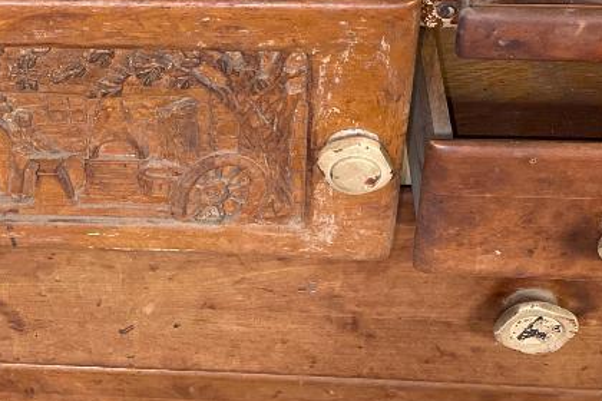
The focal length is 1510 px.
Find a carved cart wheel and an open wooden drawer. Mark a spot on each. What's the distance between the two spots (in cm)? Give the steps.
Carved cart wheel: at (225, 189), depth ≈ 97.8 cm
Open wooden drawer: at (142, 88), depth ≈ 93.7 cm
Gap in the image plane ≈ 8.6 cm
Depth gap = 97.8 - 93.7 = 4.1 cm
Total distance = √(gap in the image plane² + depth gap²) = √(8.6² + 4.1²) = 9.5 cm
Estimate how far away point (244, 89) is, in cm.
93.1
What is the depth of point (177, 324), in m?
1.13
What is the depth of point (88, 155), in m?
0.97
